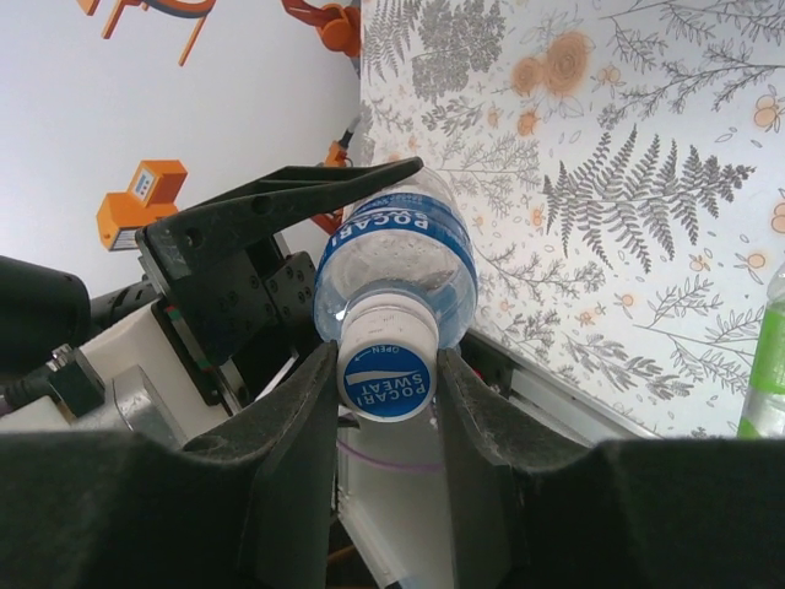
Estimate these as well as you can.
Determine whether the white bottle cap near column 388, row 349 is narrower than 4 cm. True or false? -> True
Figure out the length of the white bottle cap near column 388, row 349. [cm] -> 4 cm
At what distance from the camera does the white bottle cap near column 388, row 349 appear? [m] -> 0.13 m
